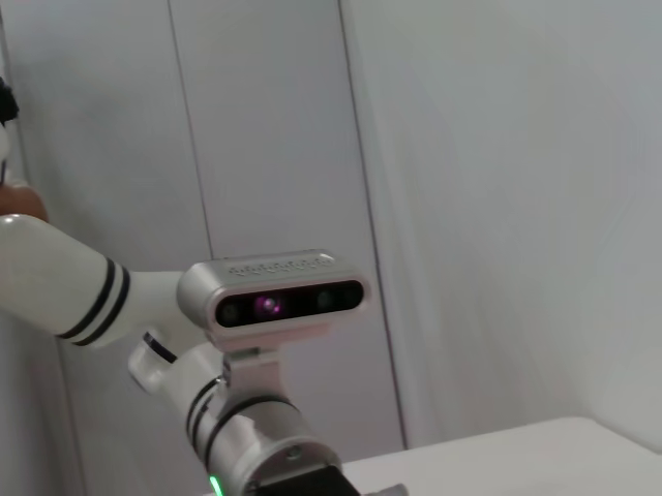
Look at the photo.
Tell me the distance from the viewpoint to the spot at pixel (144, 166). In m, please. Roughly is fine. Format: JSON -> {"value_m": 1.84}
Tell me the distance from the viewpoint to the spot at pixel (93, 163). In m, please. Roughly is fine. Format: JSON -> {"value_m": 1.81}
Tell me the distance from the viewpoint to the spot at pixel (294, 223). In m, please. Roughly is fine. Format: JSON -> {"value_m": 1.95}
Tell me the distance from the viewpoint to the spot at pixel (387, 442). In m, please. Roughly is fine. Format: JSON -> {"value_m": 2.03}
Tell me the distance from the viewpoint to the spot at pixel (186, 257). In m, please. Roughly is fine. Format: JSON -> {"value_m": 1.88}
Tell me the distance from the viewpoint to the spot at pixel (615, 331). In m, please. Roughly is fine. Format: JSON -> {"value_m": 0.79}
